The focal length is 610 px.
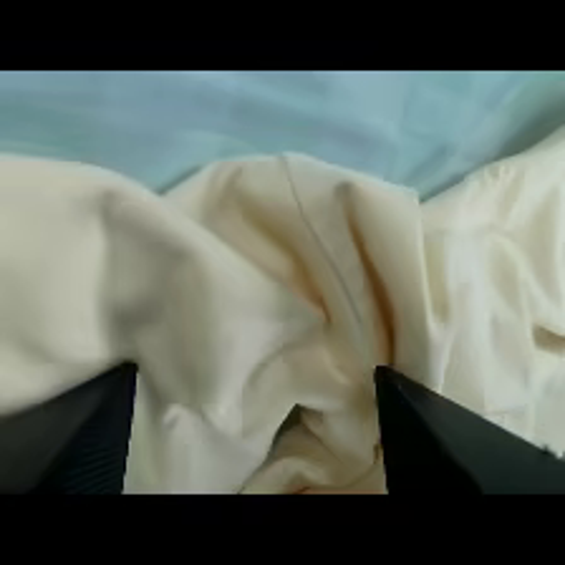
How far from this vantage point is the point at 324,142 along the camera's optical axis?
0.204 meters

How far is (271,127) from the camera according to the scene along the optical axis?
18.7cm

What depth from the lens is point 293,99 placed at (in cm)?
18.9

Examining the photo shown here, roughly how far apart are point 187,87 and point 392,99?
0.088 meters

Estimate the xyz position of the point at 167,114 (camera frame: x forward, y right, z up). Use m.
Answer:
(0.162, -0.026, 0.048)

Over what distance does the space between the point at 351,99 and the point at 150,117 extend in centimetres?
7.8

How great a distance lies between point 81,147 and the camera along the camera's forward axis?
5.84 inches

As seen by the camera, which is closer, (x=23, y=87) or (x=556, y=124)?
(x=23, y=87)

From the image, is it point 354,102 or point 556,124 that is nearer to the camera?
point 354,102

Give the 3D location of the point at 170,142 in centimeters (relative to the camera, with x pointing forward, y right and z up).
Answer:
(16.5, -2.5, 4.1)

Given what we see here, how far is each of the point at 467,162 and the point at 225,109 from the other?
13.5 cm

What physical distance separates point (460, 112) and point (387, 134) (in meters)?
0.046

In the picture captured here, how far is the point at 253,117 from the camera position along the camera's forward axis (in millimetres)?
181

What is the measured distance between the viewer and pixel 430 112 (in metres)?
0.236

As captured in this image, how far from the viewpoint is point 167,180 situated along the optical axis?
0.168 metres

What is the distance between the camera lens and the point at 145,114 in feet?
0.516

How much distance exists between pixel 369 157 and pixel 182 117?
8.2cm

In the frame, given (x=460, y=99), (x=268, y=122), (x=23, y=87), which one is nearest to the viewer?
(x=23, y=87)

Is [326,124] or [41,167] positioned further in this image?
[326,124]

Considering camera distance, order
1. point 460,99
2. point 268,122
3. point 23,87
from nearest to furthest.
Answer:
1. point 23,87
2. point 268,122
3. point 460,99

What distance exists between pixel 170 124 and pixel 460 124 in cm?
14.1

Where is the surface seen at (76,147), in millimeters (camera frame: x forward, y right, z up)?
(148, -45, 35)

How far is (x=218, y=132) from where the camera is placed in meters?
0.174
